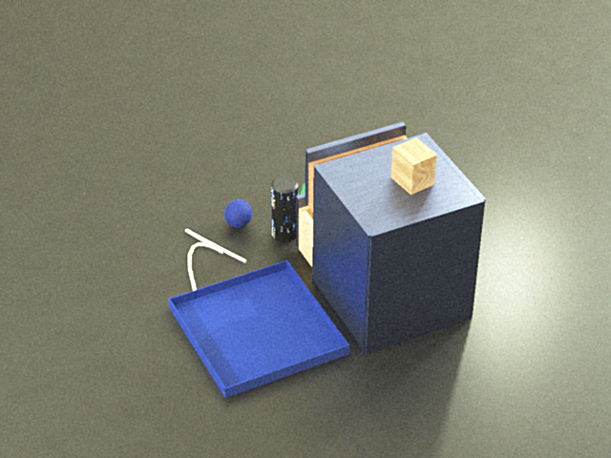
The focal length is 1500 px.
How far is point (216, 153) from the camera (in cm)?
322.8
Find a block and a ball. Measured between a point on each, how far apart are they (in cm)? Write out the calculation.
Block: at (413, 166), depth ≈ 262.6 cm
Ball: at (238, 213), depth ≈ 300.2 cm
Offset across the image ≈ 33.4 cm
Depth offset = 300.2 - 262.6 = 37.6 cm
Distance = sqrt(offset across the image^2 + depth offset^2) = sqrt(33.4^2 + 37.6^2) = 50.3 cm
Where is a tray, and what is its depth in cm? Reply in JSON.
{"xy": [258, 327], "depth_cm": 281.7}
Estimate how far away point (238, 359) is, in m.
2.753
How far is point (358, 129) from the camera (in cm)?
329.7
